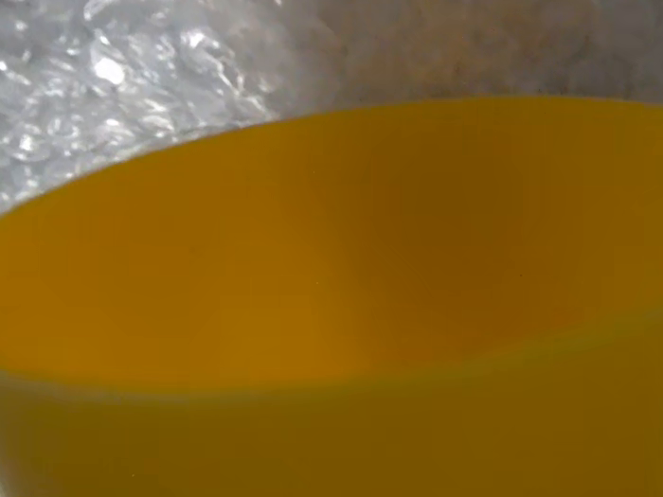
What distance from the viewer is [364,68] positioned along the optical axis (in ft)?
0.374

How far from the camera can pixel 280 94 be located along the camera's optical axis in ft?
0.399

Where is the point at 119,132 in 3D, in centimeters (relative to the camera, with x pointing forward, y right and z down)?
(13.8, -4.1, -2.2)

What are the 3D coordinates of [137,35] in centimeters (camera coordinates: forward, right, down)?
(12.9, -3.6, -3.8)

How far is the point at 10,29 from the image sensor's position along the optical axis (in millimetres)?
138

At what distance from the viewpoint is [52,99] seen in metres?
0.141

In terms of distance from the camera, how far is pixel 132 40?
0.130 meters

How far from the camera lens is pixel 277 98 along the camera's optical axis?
122mm

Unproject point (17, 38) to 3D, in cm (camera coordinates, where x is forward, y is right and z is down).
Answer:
(13.9, -6.1, -3.9)

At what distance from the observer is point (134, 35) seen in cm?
12.9

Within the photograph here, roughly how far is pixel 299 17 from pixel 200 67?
23 mm

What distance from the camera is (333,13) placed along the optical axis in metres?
0.113

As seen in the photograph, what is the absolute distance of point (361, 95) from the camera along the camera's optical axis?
0.116 metres
